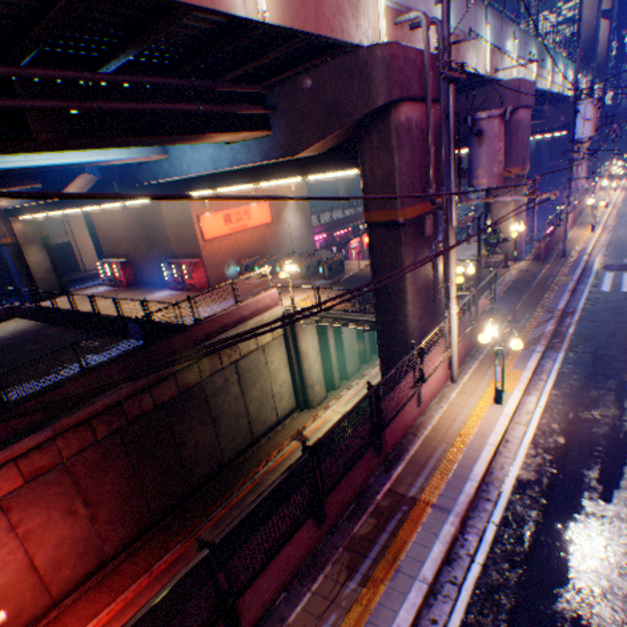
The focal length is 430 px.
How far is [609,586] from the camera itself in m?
6.38

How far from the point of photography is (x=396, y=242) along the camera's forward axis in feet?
44.6

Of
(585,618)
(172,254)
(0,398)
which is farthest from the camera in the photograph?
(172,254)

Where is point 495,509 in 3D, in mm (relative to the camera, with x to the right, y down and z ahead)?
(3694, 3975, 8216)

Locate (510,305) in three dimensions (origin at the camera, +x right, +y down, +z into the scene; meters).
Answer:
(8.47, -0.28, 18.20)

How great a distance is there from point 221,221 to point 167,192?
29.2 ft

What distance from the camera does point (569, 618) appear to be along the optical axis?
6016mm

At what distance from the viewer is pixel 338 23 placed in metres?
10.9

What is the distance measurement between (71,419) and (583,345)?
1751 centimetres

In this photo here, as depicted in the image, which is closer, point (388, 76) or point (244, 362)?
point (388, 76)

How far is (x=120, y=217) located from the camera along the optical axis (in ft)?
107

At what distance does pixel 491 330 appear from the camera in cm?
1101

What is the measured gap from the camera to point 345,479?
8.40 metres

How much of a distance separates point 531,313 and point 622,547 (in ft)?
37.7

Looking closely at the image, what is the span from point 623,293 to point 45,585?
25022mm

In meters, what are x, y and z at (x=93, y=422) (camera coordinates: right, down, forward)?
(-7.73, 3.89, 14.90)

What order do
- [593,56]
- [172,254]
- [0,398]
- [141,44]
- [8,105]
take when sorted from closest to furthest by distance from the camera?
[8,105] → [141,44] → [0,398] → [172,254] → [593,56]

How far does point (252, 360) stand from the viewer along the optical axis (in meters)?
21.1

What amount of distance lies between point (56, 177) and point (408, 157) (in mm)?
19058

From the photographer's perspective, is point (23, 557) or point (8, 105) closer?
point (8, 105)

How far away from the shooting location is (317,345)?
24053 millimetres

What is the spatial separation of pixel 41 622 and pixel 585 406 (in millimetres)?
18312

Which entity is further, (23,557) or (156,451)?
(156,451)
